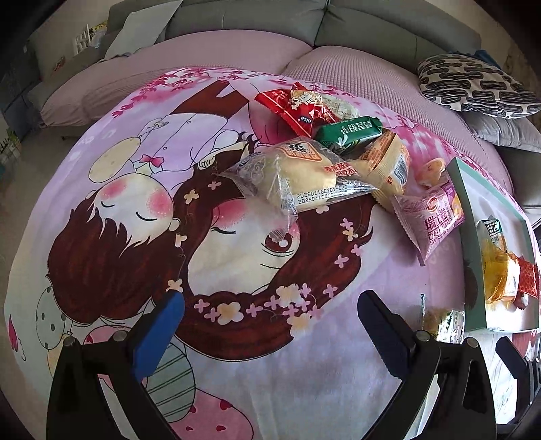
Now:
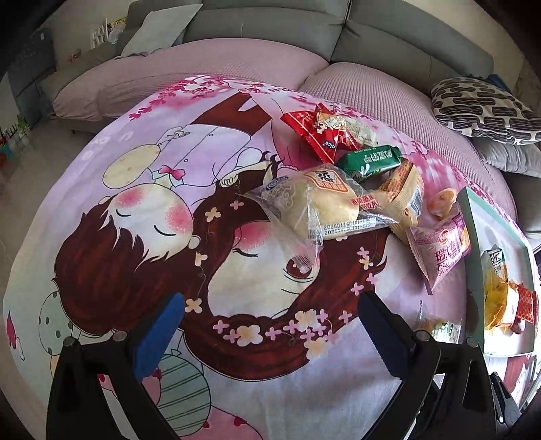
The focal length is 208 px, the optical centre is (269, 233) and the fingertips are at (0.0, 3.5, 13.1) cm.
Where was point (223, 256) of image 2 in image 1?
[202, 235]
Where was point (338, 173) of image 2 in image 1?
[312, 144]
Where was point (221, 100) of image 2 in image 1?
[200, 89]
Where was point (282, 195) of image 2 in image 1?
[254, 168]
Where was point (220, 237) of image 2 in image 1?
[198, 217]
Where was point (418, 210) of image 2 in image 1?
[403, 179]
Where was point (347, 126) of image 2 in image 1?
[325, 101]
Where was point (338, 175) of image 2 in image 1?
[312, 145]
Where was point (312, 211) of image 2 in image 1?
[282, 180]
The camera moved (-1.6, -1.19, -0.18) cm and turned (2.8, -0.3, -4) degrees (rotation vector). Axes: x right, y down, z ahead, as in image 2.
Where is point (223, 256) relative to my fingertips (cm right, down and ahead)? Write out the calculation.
Same point in image 1: (202, 235)
Lens distortion: too large to triangulate
Depth ≈ 15.6 cm
Right of the camera = (x − centre x) × depth ÷ focal length = (223 − 269) × 15.6 ÷ 208 = -3.5 cm
Down from the camera = (y − centre y) × depth ÷ focal length = (256 − 233) × 15.6 ÷ 208 = 1.7 cm
Offset = (right, down, depth) − fingertips = (-3.5, 1.7, 15.6) − (0.0, 3.5, 13.1) = (-3.5, -1.8, 2.5) cm
Is that point where the fingertips would close? no
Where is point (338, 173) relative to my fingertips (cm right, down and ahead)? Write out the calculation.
Same point in image 1: (312, 144)
Lens distortion: small
Corrected for the turn = (312, 144) rotated by (-2.8, 0.3, 4) degrees = (318, 159)
Parallax in x = 318 − 338 = -20 px
Pixels from centre = 318 − 269 = 49 px
Depth = (focal length × move right − pixels from centre × move ahead) ÷ parallax = (208 × (-1.6) − 49 × (-0.18)) ÷ (-20) = (-332.8 − (-8.82)) ÷ (-20) = -323.98 ÷ (-20) = 16.2 cm
Right of the camera ≈ 5.8 cm
Down from the camera ≈ -5.0 cm
Offset = (right, down, depth) − fingertips = (5.8, -5.0, 16.2) − (0.0, 3.5, 13.1) = (5.8, -8.5, 3.1) cm
Is that point where the fingertips would close? no
